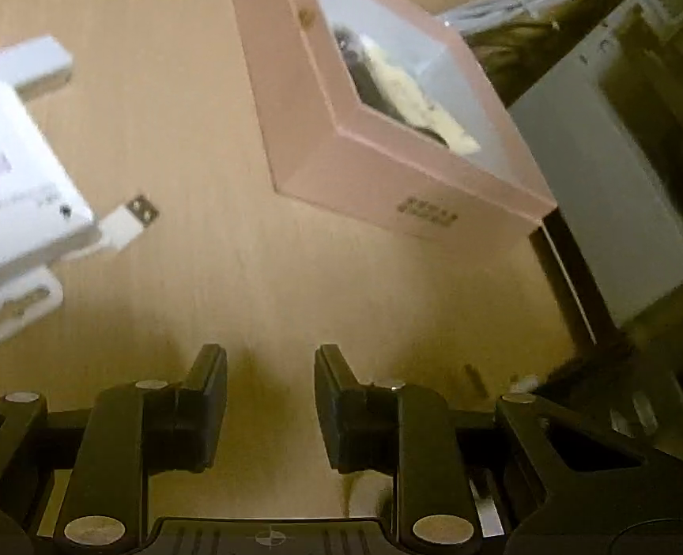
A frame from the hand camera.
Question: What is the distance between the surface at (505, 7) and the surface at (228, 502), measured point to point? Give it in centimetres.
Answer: approx. 47.9 centimetres

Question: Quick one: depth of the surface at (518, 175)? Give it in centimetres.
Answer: approx. 42.5 centimetres

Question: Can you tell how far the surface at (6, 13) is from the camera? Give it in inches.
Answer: approx. 9.3 inches

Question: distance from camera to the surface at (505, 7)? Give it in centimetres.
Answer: approx. 49.0 centimetres

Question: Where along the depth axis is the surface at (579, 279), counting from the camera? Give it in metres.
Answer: approx. 0.465 metres

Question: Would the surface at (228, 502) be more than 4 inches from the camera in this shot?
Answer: yes

